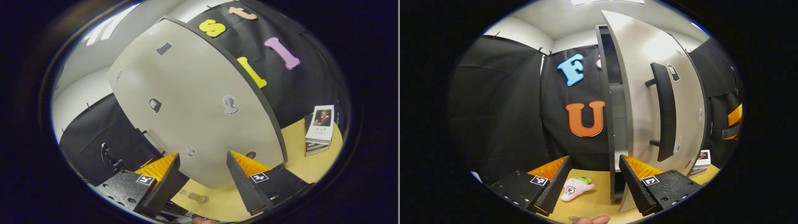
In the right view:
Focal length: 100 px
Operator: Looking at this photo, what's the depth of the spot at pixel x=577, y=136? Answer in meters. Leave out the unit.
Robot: 0.739
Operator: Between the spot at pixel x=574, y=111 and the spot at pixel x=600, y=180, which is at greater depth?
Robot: spot at pixel x=574, y=111
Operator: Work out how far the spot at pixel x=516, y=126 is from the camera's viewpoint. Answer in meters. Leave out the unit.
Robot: 0.552
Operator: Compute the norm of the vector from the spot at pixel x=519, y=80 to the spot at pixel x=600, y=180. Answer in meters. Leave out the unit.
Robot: 1.056
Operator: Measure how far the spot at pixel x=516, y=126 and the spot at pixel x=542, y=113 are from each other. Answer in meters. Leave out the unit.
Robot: 0.293
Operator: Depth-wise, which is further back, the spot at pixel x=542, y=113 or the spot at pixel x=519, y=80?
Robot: spot at pixel x=542, y=113
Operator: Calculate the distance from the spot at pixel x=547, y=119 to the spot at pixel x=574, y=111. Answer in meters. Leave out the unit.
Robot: 0.268
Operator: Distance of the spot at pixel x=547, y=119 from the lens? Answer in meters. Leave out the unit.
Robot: 0.787
